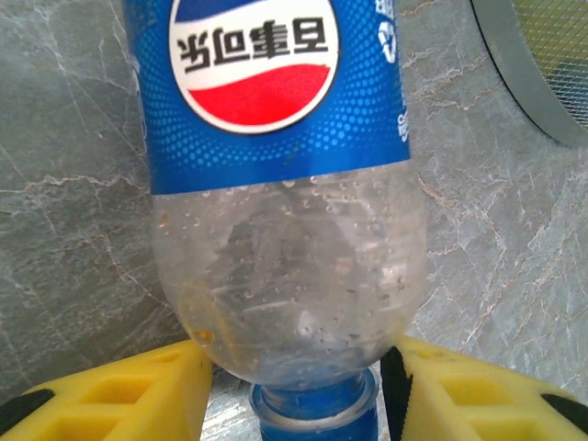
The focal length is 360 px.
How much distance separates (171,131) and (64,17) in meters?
0.05

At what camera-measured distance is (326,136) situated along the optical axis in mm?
60

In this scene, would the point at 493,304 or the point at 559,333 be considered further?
the point at 559,333

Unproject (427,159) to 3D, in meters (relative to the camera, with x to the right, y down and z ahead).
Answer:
(0.058, -0.026, 0.152)

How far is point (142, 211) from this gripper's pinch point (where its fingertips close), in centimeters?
5.5

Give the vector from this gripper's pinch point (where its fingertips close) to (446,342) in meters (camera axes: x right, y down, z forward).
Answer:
(0.068, 0.018, 0.063)

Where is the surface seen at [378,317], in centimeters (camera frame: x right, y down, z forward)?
(1.7, 1.9, 7.0)

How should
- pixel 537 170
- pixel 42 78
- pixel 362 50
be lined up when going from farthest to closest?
1. pixel 537 170
2. pixel 42 78
3. pixel 362 50

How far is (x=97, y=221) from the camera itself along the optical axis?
9.0cm

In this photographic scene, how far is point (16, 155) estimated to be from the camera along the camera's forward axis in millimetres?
82

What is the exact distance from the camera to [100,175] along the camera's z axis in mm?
91

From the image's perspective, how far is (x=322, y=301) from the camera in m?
0.07

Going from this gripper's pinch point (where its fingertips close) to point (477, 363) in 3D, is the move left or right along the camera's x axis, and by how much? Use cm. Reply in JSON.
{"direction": "right", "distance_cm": 3.7}

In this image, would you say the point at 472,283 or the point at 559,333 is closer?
the point at 472,283

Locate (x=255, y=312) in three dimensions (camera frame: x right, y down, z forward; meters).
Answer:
(-0.006, 0.017, 0.066)

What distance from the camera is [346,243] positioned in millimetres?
64

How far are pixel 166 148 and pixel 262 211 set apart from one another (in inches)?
0.83

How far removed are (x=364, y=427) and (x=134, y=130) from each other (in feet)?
0.30

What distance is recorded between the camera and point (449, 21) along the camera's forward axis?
0.530 feet

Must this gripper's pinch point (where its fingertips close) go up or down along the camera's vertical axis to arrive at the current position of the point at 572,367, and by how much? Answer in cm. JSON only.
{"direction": "down", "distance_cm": 5.2}

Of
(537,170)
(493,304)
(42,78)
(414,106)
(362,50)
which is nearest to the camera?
(362,50)

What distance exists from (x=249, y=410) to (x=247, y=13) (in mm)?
105

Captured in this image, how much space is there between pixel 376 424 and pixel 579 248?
0.21 m

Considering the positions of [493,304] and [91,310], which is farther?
[493,304]

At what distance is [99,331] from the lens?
90 millimetres

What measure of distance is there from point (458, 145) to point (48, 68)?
155mm

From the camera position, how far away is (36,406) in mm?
62
